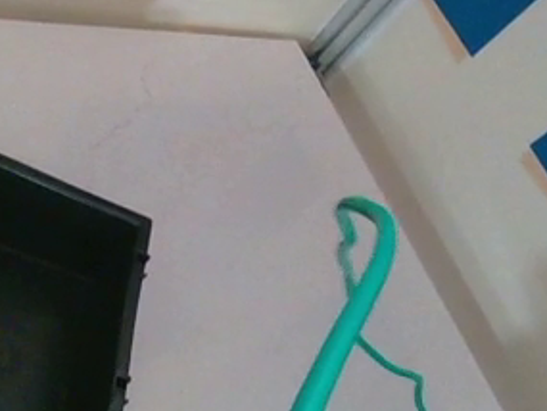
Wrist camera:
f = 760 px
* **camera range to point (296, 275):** 66.9 centimetres
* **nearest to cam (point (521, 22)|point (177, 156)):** point (177, 156)
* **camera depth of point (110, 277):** 49.7 centimetres
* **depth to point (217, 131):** 71.6 centimetres
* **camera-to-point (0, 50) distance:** 61.0 centimetres
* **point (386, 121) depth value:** 89.0 centimetres
